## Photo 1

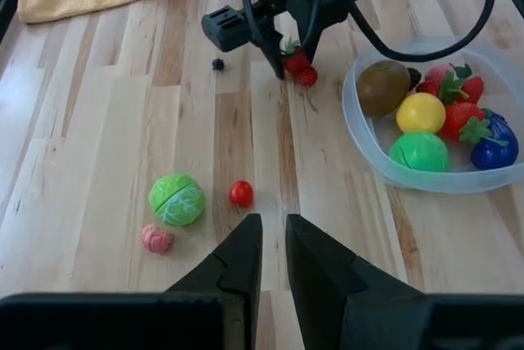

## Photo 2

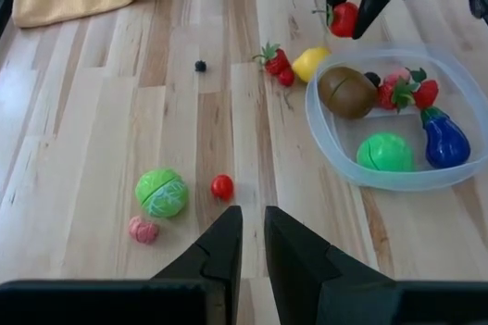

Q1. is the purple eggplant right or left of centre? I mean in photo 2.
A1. right

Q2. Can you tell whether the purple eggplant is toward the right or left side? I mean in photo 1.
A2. right

